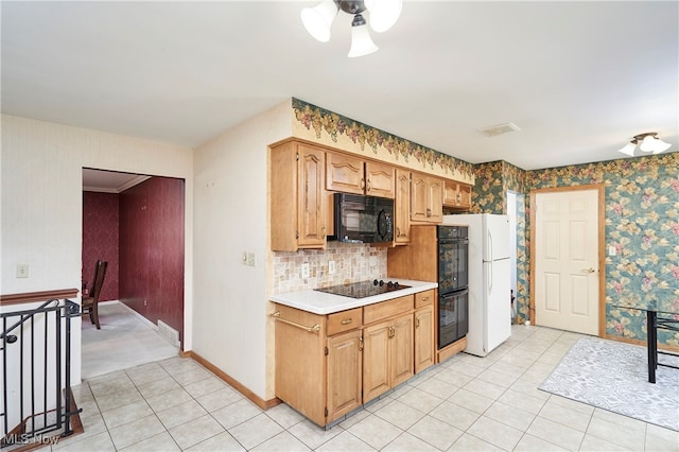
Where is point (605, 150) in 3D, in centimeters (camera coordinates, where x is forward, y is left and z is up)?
(410, -329, 94)

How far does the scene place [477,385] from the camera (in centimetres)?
313

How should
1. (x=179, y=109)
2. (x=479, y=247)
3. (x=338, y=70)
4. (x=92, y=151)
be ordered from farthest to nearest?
(x=479, y=247) → (x=92, y=151) → (x=179, y=109) → (x=338, y=70)

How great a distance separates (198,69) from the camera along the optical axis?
212 cm

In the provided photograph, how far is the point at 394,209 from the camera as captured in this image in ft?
11.5

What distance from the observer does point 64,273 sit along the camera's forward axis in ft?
10.2

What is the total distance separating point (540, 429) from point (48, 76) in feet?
13.9

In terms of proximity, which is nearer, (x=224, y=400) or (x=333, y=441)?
(x=333, y=441)

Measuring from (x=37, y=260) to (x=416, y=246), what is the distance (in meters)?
3.64

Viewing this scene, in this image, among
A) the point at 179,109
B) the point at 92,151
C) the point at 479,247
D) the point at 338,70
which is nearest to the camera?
the point at 338,70

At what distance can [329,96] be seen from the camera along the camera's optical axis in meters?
2.55

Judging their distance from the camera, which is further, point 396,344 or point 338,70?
point 396,344

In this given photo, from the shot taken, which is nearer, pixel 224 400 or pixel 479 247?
pixel 224 400

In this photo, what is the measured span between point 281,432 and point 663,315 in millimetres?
5047

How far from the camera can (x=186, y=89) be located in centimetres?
241

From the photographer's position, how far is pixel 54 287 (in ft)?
10.0

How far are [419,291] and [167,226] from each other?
3.50 m

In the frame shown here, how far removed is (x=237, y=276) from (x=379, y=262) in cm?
163

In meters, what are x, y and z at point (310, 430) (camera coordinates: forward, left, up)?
(2.41, 0.21, -1.49)

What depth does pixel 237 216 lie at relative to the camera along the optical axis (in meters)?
3.15

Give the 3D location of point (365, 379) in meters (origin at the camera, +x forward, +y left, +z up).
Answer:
(2.64, -0.21, -1.22)

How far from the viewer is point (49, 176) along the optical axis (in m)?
3.04

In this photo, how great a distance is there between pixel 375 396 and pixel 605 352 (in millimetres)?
3189
